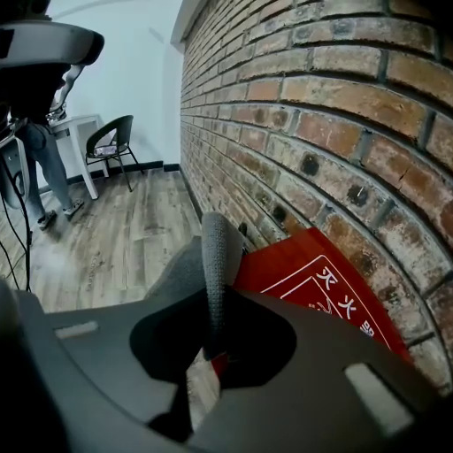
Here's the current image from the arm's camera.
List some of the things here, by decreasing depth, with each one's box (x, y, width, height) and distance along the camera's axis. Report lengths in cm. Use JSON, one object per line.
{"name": "black wicker chair", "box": [86, 115, 53, 76], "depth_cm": 95.7}
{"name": "red fire extinguisher box", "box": [234, 228, 177, 135], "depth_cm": 12.6}

